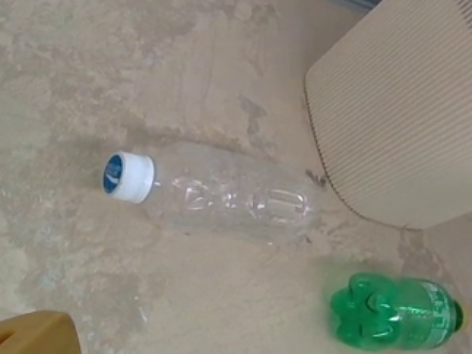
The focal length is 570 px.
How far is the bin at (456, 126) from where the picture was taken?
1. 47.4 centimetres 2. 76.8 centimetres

1.

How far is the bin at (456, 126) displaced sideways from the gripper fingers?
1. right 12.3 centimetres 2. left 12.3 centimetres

1.

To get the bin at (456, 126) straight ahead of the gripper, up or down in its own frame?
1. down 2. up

1.

